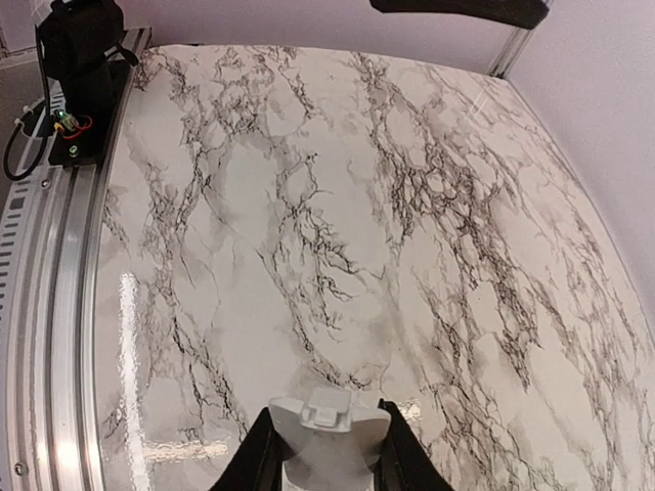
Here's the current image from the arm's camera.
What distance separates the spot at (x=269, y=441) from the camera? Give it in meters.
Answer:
0.073 m.
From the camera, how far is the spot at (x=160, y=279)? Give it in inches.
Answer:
10.9 in.
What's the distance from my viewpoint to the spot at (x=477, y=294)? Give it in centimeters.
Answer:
33.7 cm.
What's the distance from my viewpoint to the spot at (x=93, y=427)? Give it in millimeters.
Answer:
204 mm.
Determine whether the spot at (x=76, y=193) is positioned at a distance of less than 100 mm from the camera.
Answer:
No.
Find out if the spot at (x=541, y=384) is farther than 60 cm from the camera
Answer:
No.
